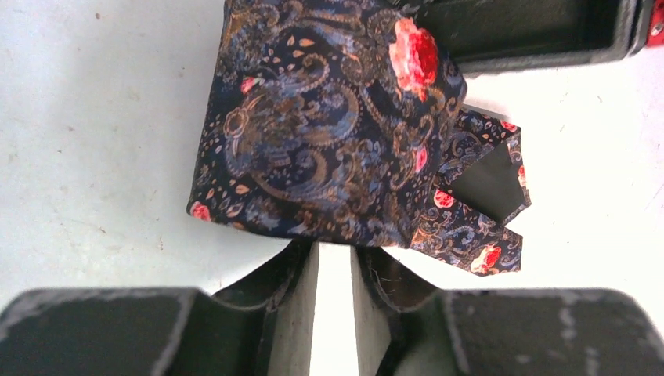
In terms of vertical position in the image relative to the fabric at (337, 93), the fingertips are further down.
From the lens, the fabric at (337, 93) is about 8 centimetres away.
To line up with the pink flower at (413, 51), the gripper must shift right.
